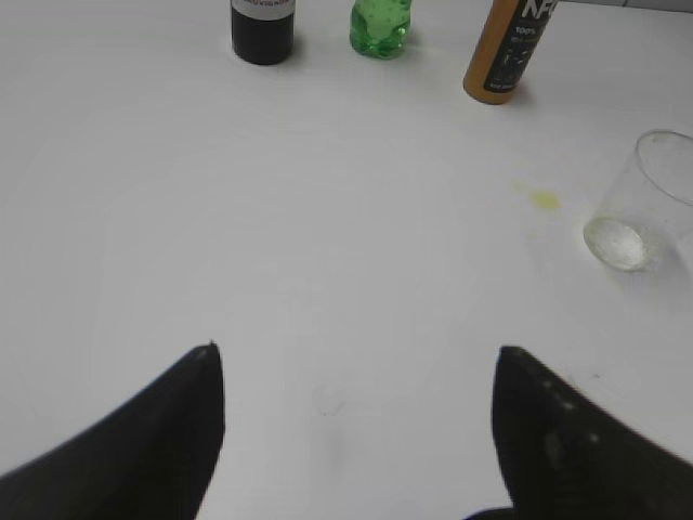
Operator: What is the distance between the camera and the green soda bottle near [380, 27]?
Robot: Maybe 19.7 inches.
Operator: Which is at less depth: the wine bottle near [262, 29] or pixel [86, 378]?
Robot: The nearer one is pixel [86, 378].
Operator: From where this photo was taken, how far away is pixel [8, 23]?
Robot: About 20.0 inches from the camera.
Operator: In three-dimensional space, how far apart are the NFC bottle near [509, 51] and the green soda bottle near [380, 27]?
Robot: Close to 4.8 inches.
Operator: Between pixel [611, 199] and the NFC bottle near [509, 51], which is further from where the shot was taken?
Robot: The NFC bottle near [509, 51] is the more distant one.
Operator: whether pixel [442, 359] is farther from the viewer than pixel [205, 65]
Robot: Nope.
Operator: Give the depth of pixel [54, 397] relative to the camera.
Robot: It's roughly 12.1 inches from the lens.
